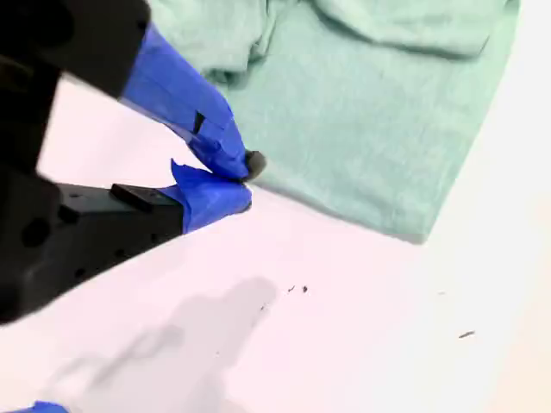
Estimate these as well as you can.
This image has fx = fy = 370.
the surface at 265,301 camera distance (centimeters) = 19.9
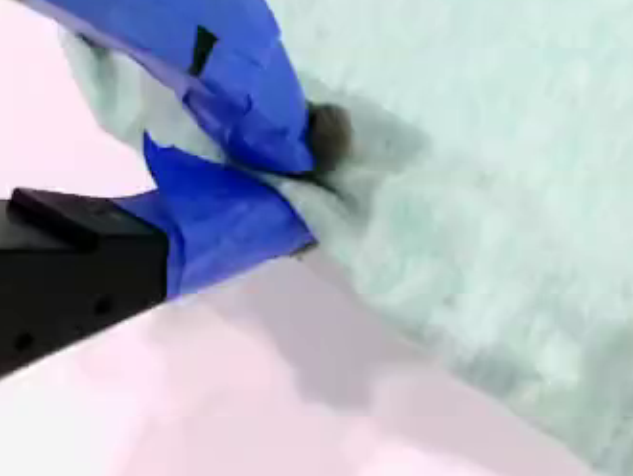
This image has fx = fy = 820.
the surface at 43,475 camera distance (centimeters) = 21.4
